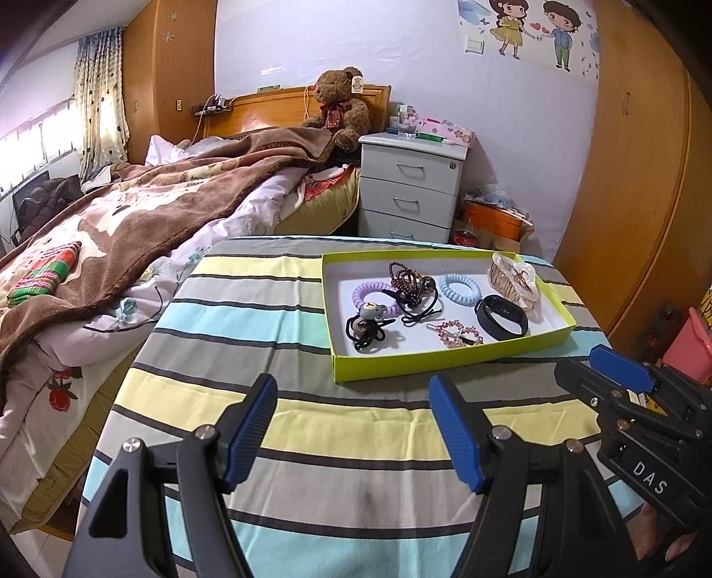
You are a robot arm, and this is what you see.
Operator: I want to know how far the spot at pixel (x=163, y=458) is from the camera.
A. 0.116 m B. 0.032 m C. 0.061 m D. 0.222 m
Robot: C
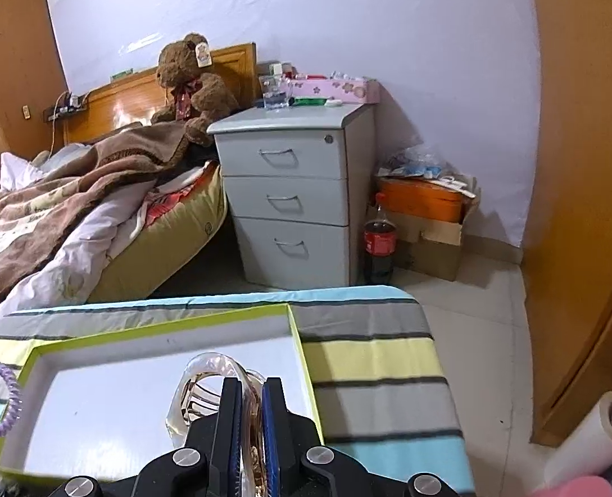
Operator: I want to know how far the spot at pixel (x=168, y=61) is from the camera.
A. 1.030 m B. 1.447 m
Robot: A
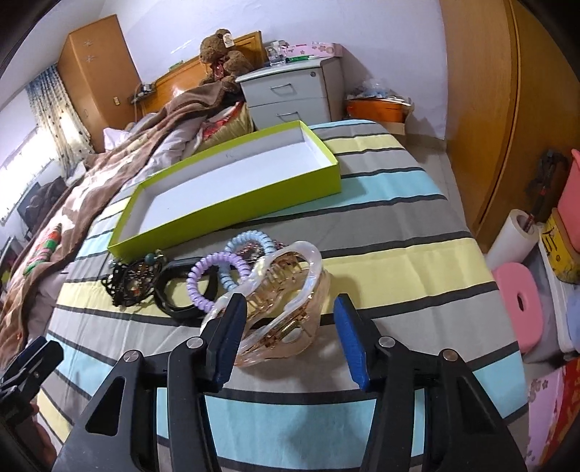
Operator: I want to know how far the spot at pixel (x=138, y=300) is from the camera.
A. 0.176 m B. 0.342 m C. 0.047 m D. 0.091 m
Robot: A
